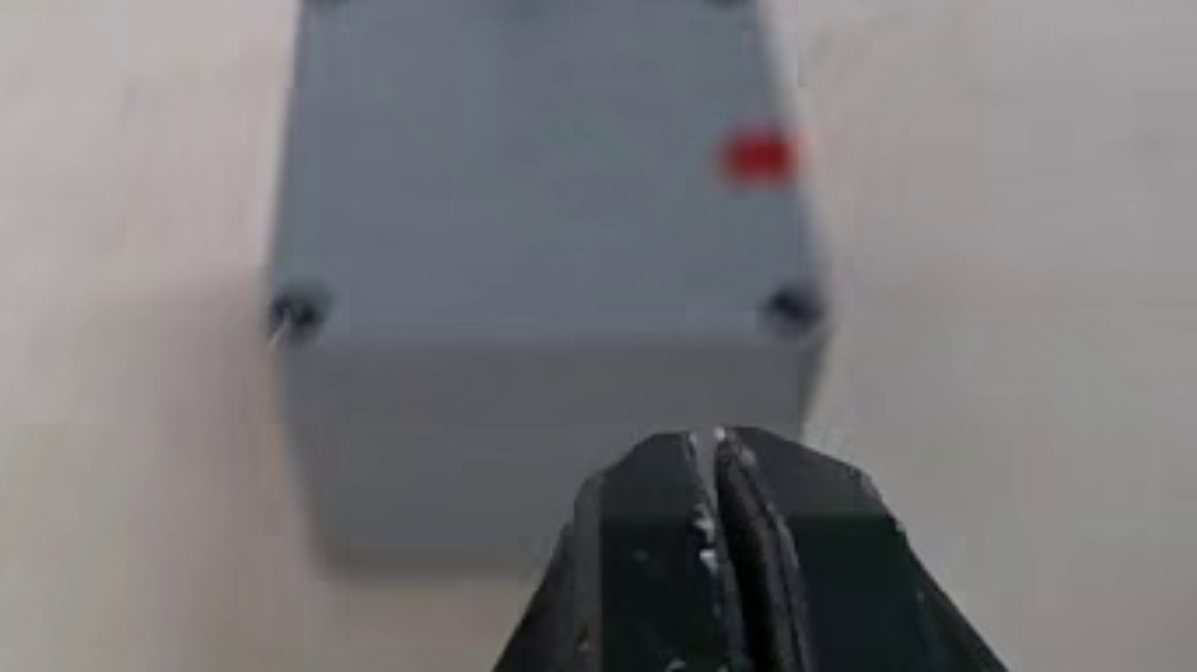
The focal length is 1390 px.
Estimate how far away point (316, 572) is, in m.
0.205
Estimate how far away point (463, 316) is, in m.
0.172
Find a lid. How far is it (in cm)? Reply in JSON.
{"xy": [530, 155], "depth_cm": 19.0}
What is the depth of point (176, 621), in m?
0.200
